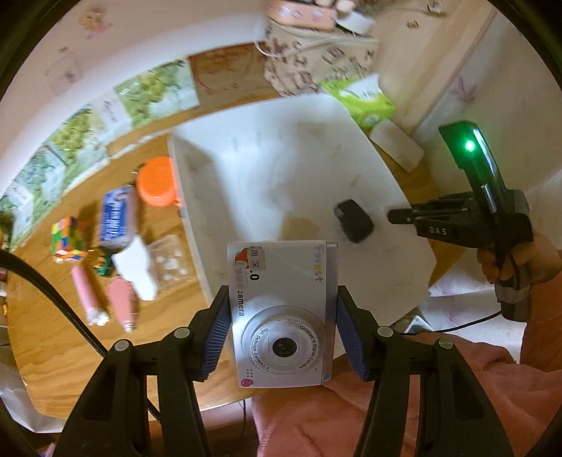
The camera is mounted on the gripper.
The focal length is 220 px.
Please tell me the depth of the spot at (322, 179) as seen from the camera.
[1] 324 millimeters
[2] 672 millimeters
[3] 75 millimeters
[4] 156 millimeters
1

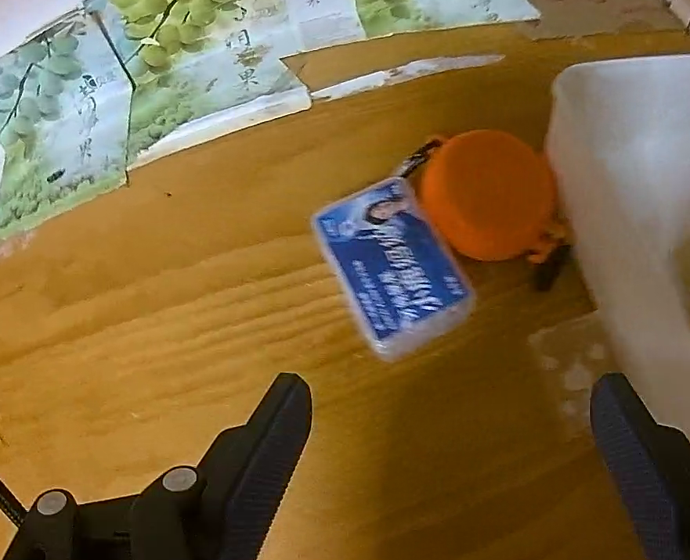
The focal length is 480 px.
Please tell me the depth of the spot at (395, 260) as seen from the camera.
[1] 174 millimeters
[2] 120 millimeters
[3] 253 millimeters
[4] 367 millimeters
3

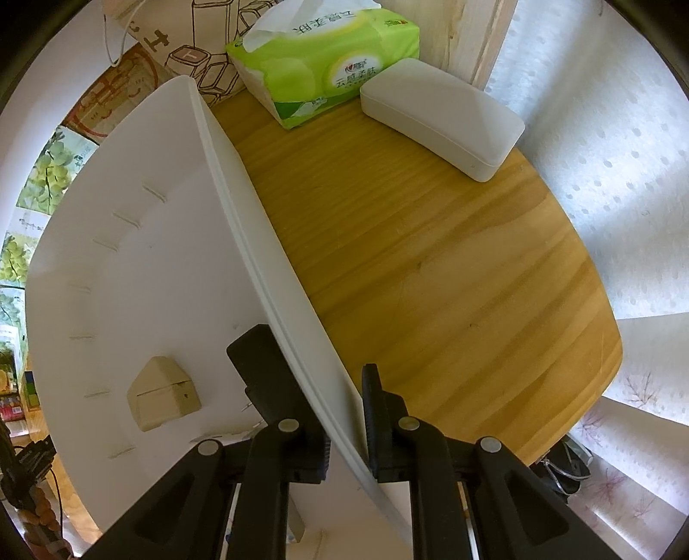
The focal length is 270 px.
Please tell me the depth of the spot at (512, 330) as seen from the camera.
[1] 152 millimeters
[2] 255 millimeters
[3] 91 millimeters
1

